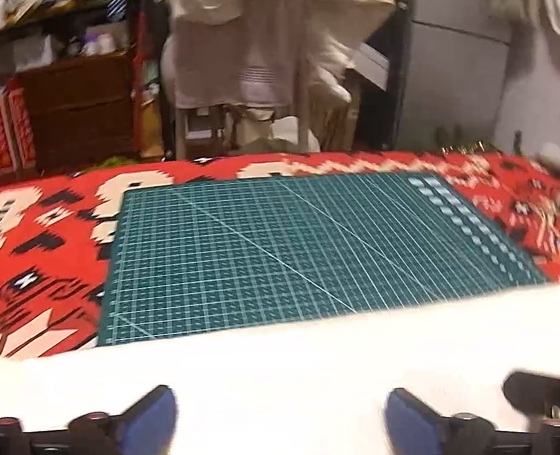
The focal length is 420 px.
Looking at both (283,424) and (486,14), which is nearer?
(283,424)

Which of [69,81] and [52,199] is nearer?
[52,199]

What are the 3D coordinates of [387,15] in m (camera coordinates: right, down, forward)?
(0.250, -0.518, 0.886)

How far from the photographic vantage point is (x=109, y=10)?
4.403 feet

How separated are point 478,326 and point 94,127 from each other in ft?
5.575

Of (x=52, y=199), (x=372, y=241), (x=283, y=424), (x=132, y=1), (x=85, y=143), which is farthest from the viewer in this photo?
(x=85, y=143)

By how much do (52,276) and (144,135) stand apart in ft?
4.778

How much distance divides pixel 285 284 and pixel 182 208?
11.7cm

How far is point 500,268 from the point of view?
10.11 inches

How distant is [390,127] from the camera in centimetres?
163.5

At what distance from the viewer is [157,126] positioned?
157.8 cm

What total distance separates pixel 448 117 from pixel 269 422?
1.722m

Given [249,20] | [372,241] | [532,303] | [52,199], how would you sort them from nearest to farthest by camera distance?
[532,303] → [372,241] → [52,199] → [249,20]

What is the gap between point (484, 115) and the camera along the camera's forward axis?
163.7 centimetres

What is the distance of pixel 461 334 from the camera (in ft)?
0.633

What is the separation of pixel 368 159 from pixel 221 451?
13.14 inches

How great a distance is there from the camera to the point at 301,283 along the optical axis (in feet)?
0.772

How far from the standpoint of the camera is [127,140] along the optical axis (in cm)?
162.1

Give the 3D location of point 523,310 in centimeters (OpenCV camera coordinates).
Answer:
(14.2, 4.3, 20.8)

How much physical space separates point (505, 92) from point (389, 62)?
0.569m

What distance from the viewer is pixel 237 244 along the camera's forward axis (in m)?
0.269

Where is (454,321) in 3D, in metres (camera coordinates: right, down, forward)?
(0.092, 0.047, 0.201)

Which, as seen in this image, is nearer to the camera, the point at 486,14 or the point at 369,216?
the point at 369,216
